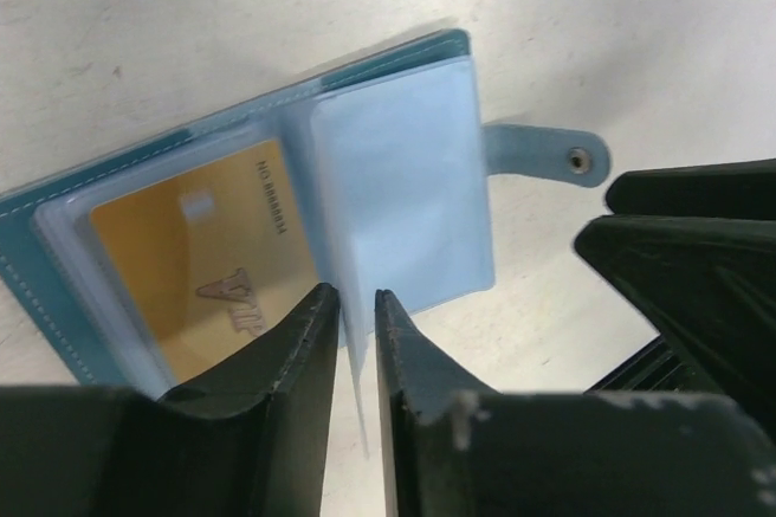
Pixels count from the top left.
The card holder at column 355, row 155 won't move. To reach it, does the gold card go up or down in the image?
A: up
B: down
A: up
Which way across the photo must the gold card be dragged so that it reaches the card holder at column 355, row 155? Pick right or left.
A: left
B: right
B: right
